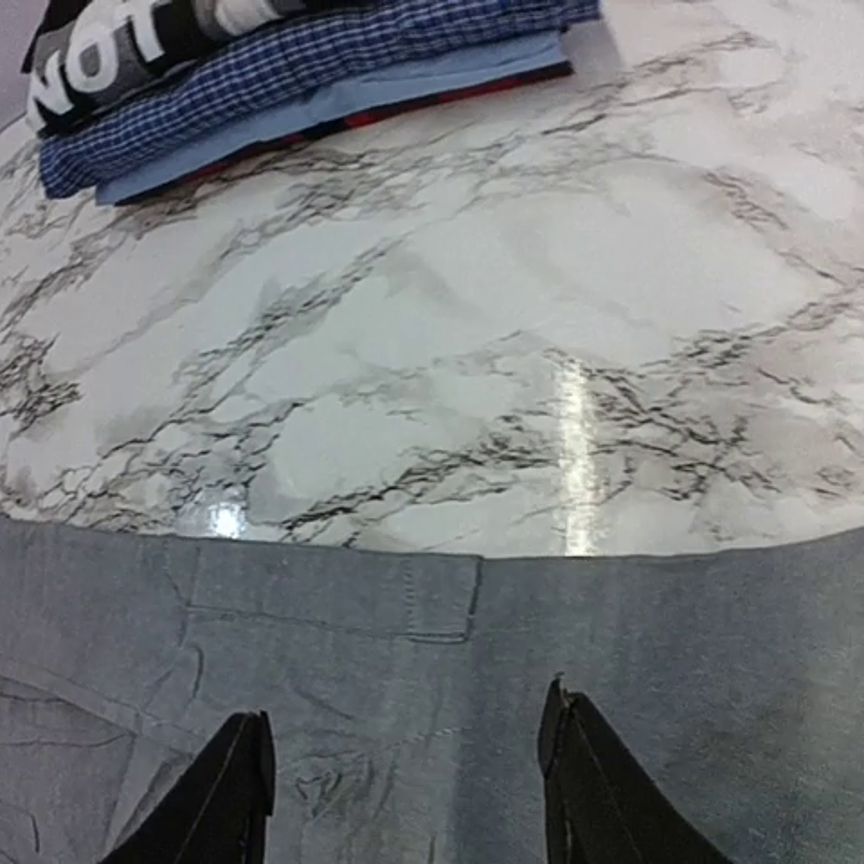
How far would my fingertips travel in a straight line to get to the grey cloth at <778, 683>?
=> The fingertips are 14.1cm from the grey cloth at <778, 683>.
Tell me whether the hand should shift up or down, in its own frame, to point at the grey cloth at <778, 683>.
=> In the gripper's frame, pointing straight at the grey cloth at <778, 683> requires the gripper to move down.
